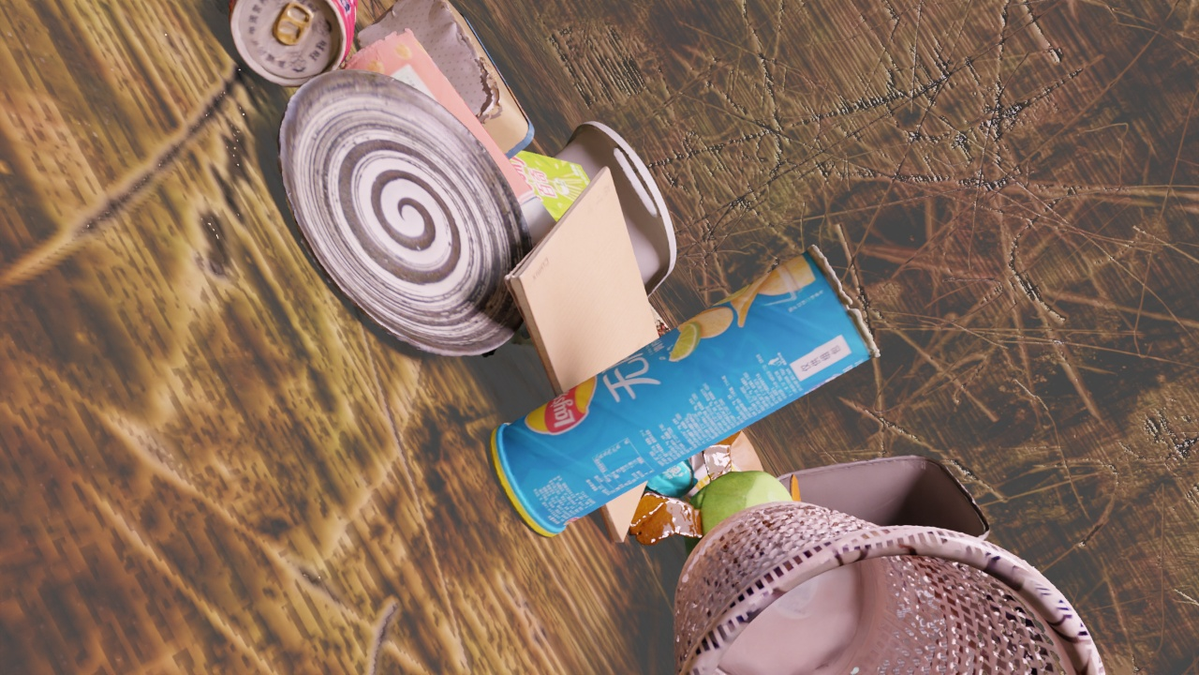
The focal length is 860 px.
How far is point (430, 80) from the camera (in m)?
0.56
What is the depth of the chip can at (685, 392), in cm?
48.1
